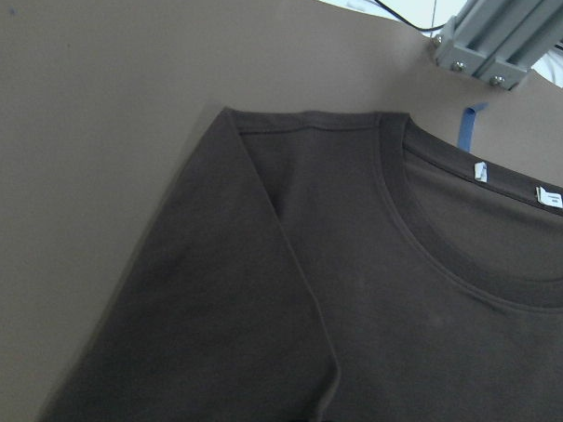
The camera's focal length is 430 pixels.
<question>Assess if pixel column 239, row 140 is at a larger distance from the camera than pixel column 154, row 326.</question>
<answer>yes</answer>
